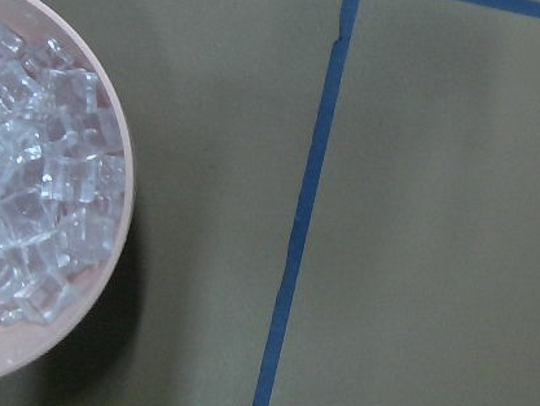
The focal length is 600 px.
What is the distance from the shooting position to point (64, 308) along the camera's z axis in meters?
0.330

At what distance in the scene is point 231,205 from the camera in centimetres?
38.1

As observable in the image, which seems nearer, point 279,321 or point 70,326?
point 70,326

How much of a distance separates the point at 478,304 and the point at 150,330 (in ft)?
0.683

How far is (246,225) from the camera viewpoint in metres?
0.381

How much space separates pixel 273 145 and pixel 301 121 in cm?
2.3

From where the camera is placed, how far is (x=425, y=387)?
0.385m

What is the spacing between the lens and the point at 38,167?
0.325 meters

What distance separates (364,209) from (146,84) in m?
0.159

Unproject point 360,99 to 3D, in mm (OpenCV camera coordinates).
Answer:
(57, -66, 375)

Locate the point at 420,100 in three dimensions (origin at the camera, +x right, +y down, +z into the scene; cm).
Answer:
(9.5, -6.5, 37.5)

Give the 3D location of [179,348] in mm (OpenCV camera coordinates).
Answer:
(-58, 92, 386)

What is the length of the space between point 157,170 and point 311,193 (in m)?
0.099

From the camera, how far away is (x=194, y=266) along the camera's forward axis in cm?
38.3

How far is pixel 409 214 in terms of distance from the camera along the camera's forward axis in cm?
37.9

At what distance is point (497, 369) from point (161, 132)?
0.260 meters

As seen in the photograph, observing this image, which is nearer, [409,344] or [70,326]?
[70,326]

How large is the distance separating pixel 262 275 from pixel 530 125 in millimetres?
194

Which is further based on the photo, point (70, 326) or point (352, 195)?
point (352, 195)

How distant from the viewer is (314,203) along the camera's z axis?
0.380m

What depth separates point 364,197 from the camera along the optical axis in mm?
379
